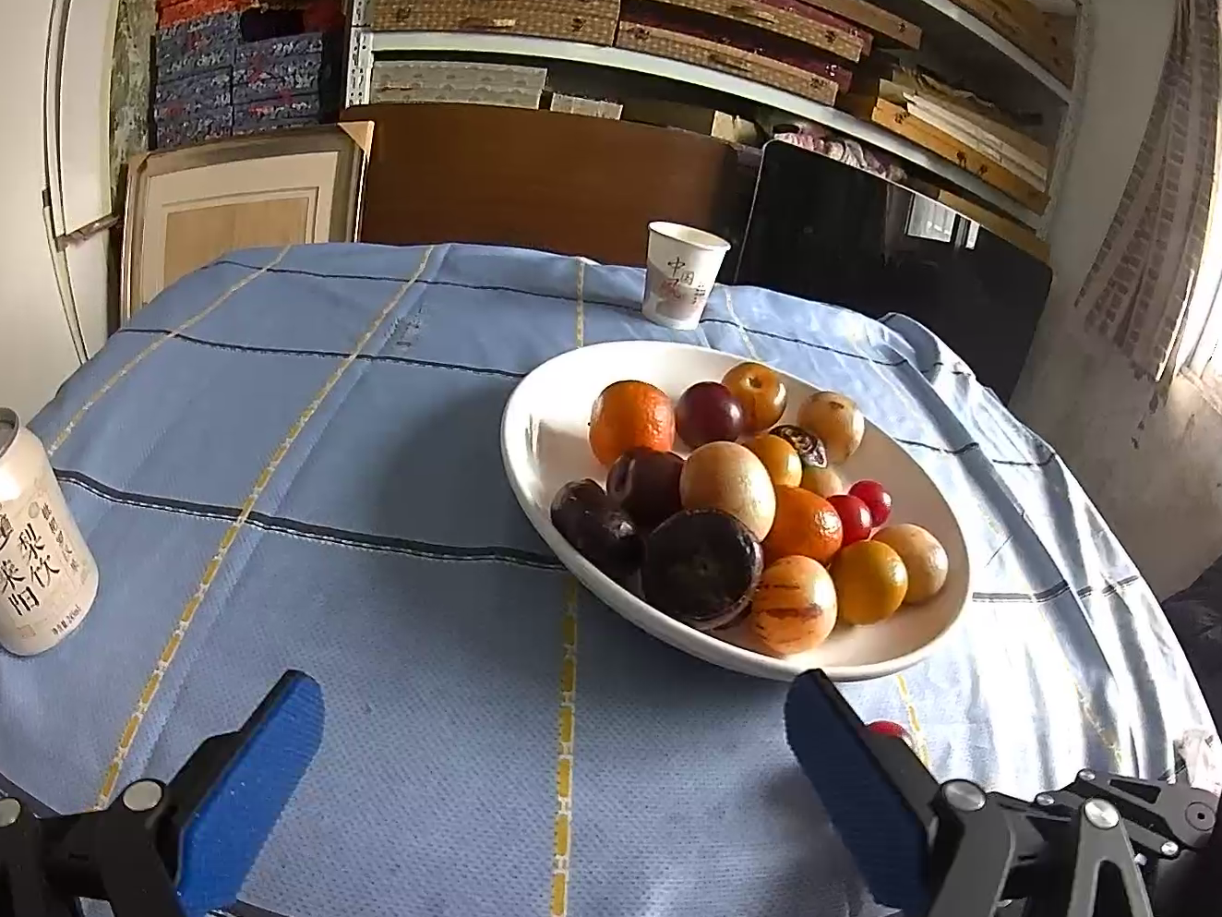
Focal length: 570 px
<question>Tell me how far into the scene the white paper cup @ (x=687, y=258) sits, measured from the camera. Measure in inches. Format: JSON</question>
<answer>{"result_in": 16.8}</answer>
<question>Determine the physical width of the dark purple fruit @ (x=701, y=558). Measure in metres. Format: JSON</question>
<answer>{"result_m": 0.041}</answer>
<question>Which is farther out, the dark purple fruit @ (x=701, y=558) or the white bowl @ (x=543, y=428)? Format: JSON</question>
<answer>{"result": "white bowl"}</answer>
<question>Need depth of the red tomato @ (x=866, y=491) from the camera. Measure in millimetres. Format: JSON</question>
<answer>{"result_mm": 277}</answer>
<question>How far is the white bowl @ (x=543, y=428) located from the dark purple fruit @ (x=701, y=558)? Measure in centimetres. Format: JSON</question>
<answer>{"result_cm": 12.9}</answer>
